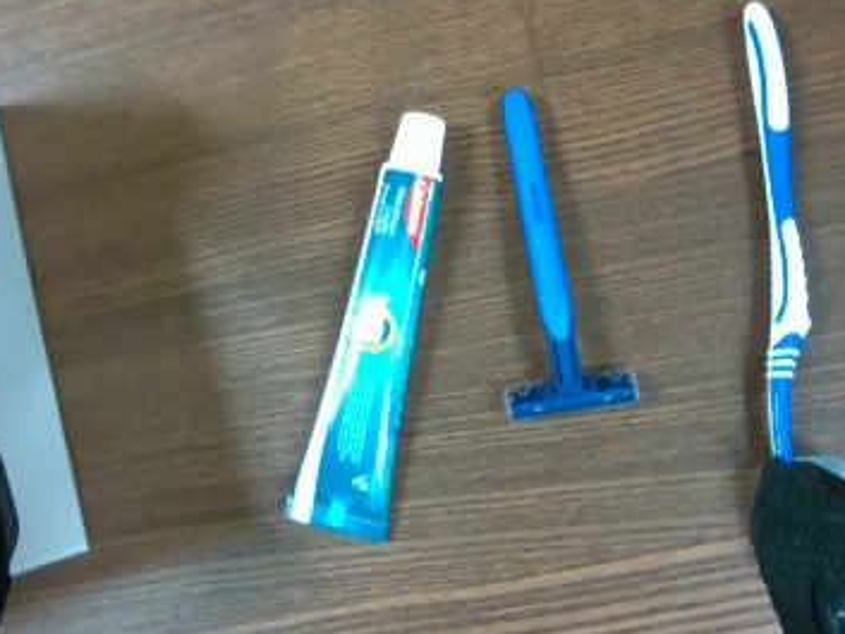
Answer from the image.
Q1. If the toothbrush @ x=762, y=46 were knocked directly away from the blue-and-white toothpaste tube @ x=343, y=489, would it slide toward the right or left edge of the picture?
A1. Right

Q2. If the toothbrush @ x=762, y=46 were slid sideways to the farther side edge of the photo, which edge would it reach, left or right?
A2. Left

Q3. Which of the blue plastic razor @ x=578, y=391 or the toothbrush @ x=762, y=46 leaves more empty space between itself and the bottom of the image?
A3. The toothbrush

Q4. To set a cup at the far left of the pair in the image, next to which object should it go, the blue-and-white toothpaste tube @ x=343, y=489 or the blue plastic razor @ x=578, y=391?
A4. The blue-and-white toothpaste tube

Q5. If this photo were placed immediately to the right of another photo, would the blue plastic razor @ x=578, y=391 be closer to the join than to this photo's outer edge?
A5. No

